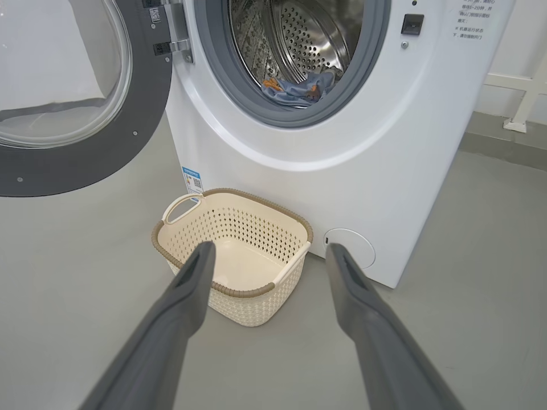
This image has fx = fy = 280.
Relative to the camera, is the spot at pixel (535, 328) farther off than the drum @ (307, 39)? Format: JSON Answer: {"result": false}
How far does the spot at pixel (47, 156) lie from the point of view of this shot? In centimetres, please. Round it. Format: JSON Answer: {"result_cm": 42}
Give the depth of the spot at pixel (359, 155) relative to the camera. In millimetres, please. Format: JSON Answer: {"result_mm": 423}
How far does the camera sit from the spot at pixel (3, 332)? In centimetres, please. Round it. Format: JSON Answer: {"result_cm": 48}
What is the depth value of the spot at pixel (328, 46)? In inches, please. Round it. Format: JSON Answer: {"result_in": 26}
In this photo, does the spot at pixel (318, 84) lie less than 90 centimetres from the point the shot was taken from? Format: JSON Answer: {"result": true}
